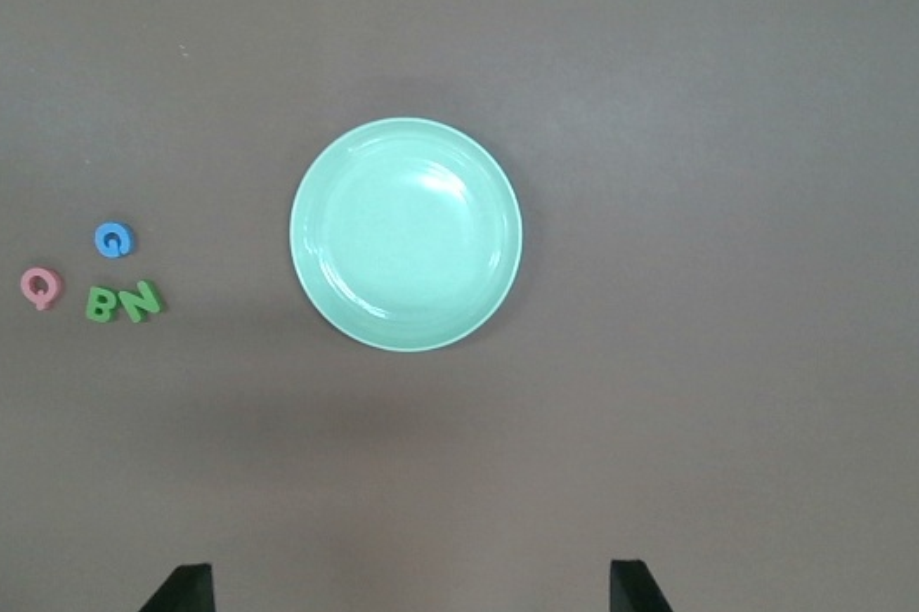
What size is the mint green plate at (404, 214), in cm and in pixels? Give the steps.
Actual span: about 19.8 cm
Opposite edges: (405, 118), (405, 351)
Span in the image = 351 - 118 = 233 px
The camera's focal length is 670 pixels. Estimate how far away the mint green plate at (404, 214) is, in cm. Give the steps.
Depth = focal length * actual span / span in the image = 670 * 19.8 / 233 = 56.9 cm
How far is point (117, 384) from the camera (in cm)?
62.6
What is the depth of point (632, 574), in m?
0.14
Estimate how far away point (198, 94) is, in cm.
57.7
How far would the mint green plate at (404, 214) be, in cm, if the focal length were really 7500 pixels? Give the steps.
Depth = focal length * actual span / span in the image = 7500 * 19.8 / 233 = 637.3 cm
